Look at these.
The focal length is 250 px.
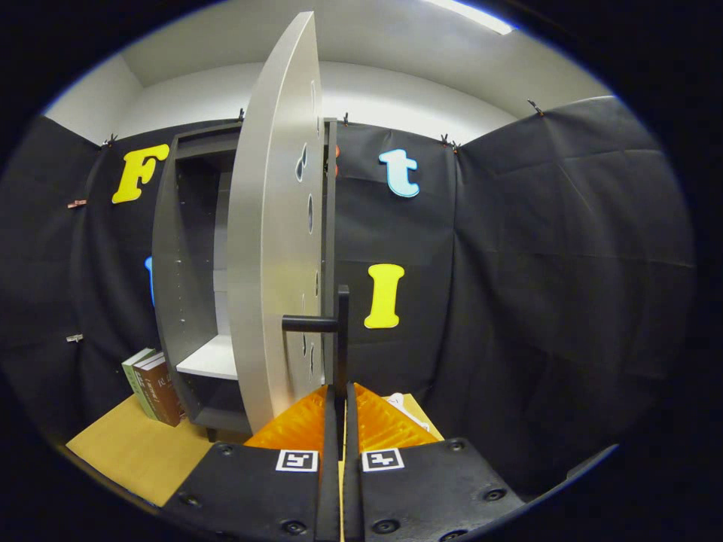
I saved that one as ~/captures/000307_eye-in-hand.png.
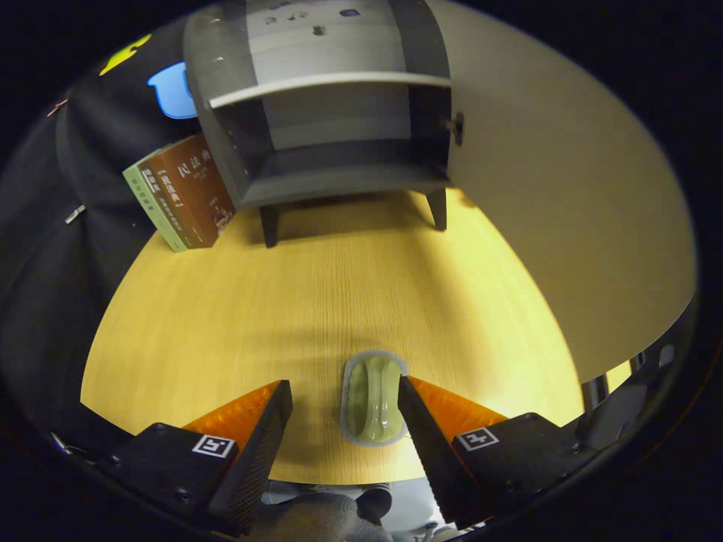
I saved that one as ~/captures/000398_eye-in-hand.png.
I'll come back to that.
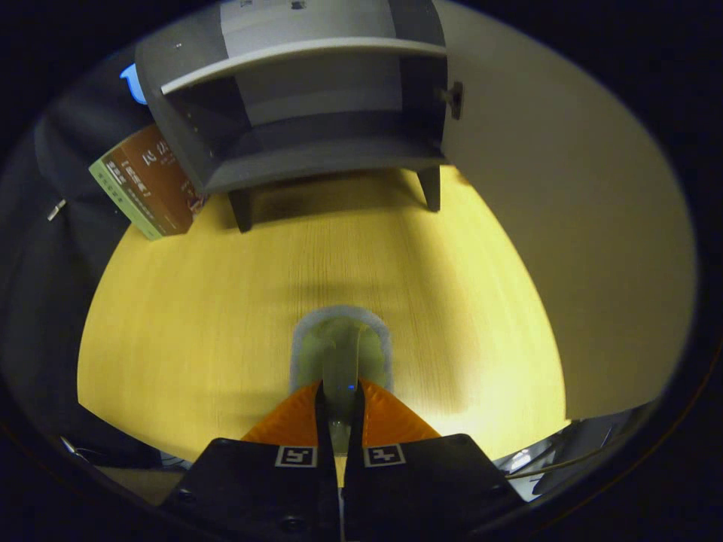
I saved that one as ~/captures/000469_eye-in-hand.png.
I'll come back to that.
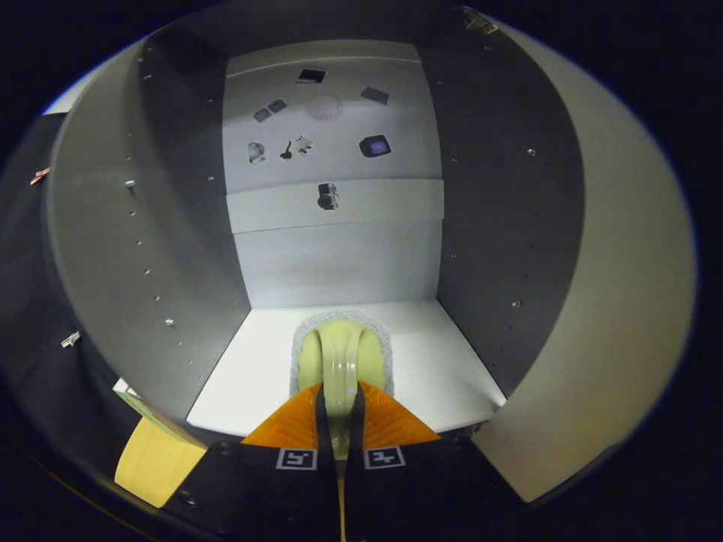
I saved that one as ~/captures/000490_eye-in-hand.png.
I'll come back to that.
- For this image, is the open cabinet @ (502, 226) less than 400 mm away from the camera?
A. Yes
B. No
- A. Yes
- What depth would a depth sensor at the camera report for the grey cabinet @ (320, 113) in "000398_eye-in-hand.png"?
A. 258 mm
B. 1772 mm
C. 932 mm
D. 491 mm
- D. 491 mm
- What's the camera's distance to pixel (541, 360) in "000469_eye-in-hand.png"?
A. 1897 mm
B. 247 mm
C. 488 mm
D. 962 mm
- B. 247 mm
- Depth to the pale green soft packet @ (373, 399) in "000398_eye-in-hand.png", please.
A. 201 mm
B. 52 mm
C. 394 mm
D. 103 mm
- A. 201 mm
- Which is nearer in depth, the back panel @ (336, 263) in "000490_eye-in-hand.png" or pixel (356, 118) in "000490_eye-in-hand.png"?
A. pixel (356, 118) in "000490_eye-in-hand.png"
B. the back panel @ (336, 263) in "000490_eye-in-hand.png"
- A. pixel (356, 118) in "000490_eye-in-hand.png"
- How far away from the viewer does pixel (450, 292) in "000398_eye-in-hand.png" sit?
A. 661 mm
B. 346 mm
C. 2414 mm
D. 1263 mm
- B. 346 mm
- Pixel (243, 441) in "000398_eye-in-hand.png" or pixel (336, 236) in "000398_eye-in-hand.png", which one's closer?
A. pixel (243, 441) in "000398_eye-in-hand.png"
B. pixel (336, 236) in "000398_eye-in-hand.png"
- A. pixel (243, 441) in "000398_eye-in-hand.png"
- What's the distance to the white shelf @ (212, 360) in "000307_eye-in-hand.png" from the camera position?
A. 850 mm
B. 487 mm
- B. 487 mm
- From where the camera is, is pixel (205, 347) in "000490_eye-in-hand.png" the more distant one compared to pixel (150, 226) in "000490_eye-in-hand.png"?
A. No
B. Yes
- B. Yes
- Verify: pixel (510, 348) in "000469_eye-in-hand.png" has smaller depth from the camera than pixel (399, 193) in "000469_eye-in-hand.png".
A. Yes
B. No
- A. Yes
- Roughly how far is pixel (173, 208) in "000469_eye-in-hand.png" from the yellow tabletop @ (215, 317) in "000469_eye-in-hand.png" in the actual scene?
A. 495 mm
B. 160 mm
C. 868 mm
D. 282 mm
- D. 282 mm
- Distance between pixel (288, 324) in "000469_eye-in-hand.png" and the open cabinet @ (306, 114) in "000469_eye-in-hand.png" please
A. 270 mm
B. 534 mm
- B. 534 mm
